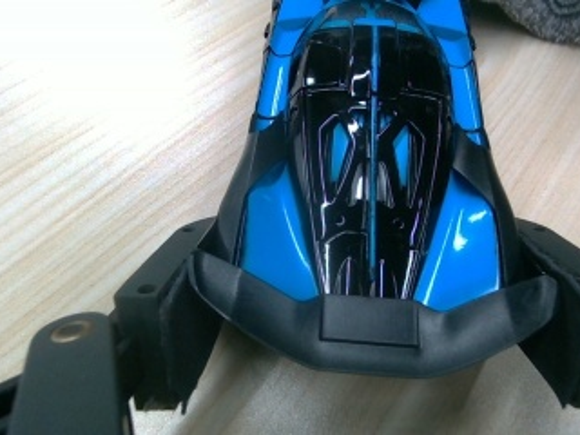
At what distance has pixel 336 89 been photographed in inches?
3.42

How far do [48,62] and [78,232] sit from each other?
83 millimetres

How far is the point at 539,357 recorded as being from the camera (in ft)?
0.24

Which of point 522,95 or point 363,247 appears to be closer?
point 363,247

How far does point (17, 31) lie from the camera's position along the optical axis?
0.561 feet

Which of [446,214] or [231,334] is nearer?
[446,214]

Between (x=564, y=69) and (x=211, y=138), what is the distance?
138 millimetres

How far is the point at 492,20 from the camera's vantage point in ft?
0.53

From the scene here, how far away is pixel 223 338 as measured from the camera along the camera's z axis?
0.10 meters

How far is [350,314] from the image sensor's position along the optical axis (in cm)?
6.3

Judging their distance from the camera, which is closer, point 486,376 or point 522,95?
point 486,376

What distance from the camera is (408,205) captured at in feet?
0.25

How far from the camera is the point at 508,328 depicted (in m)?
0.06

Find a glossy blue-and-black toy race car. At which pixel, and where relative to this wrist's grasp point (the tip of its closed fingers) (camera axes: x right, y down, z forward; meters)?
(372, 154), offset (-0.002, -0.020, -0.033)

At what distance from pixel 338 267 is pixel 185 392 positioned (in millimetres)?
35

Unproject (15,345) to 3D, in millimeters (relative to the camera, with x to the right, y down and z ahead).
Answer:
(-69, 32, 105)

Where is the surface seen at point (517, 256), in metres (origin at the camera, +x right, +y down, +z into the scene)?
(0.044, 0.008, 0.073)

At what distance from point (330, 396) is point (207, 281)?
0.149ft
